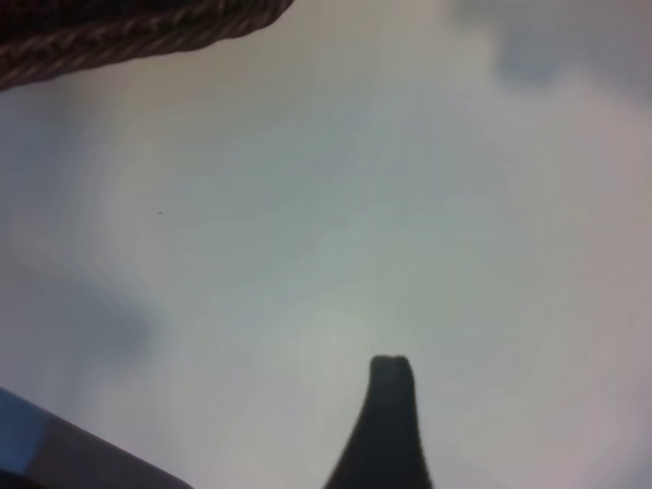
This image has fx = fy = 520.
pixel (585, 145) distance to camera: 28.2 cm.
camera depth of pixel (572, 254): 29.0 cm.
pixel (340, 264) camera distance: 30.8 cm.
distance from pixel (111, 143) to pixel (223, 131): 7.0 cm.
sensor-to-pixel (111, 143) distance: 31.8 cm.
